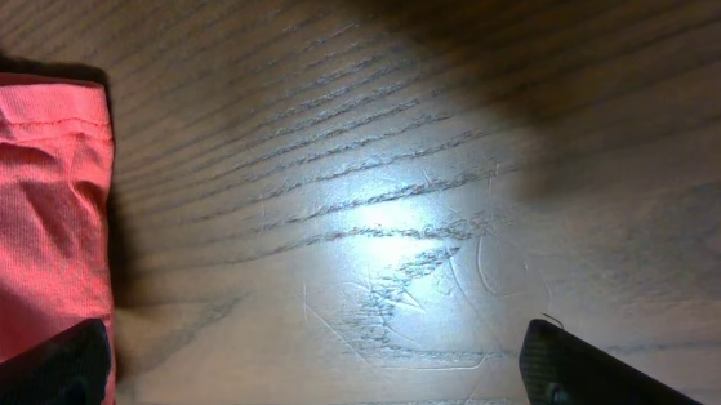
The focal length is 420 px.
### Project the fingertip-to-red fabric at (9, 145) vector onto the approach axis: how long is it?
Estimated 6.2 cm.

### Shift the hand to face the red fabric: how much over and up or down?
Translate 10.2 cm to the left and 3.0 cm up.

